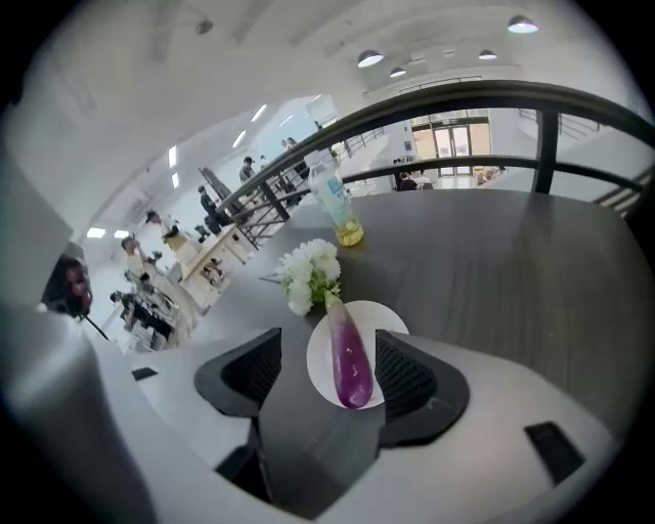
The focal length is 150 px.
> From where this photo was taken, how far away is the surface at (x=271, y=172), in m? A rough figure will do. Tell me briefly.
Around 0.82 m.
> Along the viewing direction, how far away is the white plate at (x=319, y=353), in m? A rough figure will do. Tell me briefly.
Depth: 0.21 m.
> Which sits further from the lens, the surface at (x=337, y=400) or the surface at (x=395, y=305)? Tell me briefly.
The surface at (x=395, y=305) is deeper.
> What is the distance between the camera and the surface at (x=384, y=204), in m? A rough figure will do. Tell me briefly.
Somewhere near 0.43 m.
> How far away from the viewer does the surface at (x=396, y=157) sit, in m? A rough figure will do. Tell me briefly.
5.69 m or so.
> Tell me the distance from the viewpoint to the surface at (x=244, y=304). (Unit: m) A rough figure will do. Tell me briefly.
Roughly 0.41 m.
